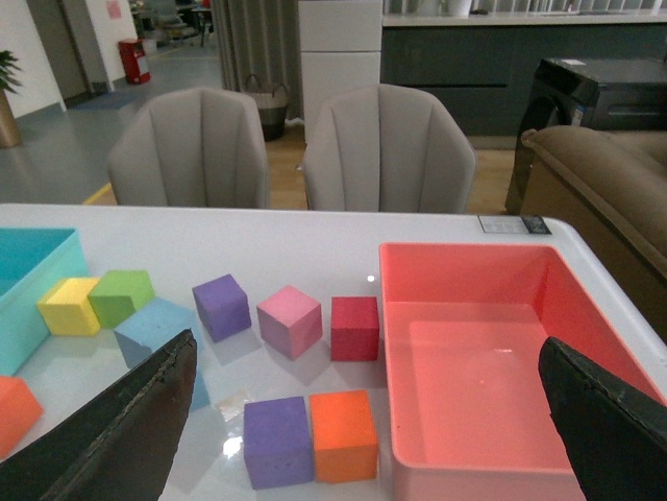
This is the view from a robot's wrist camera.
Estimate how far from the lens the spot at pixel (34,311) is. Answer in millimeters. About 559 mm
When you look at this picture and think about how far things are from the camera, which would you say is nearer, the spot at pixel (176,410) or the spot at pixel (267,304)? The spot at pixel (176,410)
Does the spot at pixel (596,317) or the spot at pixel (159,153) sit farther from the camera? The spot at pixel (159,153)
